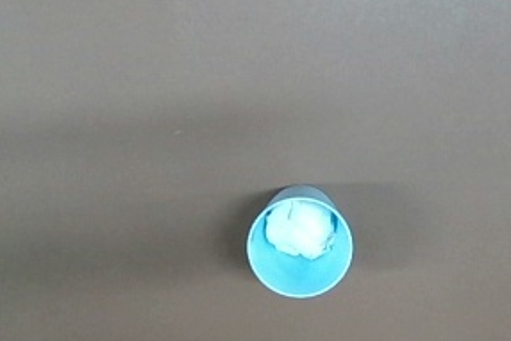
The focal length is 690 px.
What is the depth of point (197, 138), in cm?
56.3
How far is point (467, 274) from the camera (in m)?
0.592
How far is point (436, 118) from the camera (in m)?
0.562
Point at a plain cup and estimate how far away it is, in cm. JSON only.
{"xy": [290, 275], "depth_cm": 53.6}
